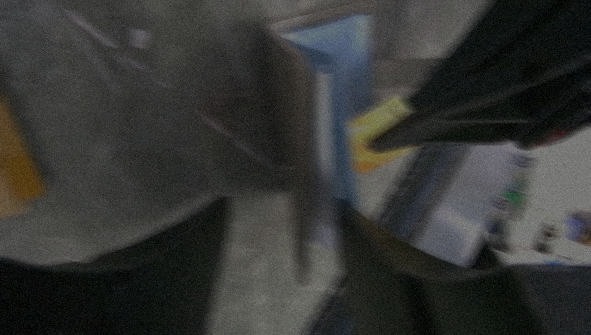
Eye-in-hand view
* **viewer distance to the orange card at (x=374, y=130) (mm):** 166
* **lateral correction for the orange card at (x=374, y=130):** right
